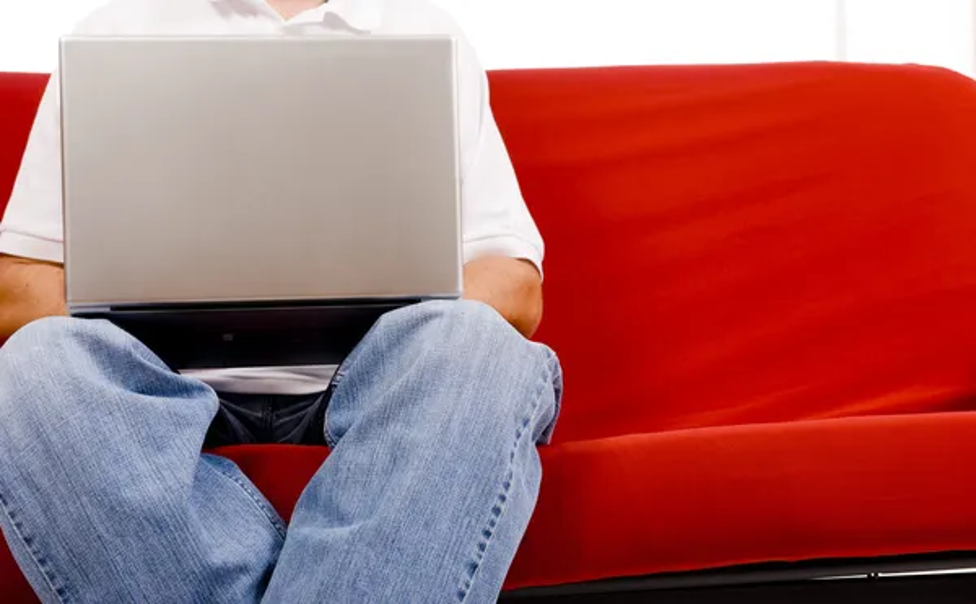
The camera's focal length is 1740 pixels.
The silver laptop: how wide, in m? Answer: 0.35
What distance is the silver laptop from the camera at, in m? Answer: 1.56
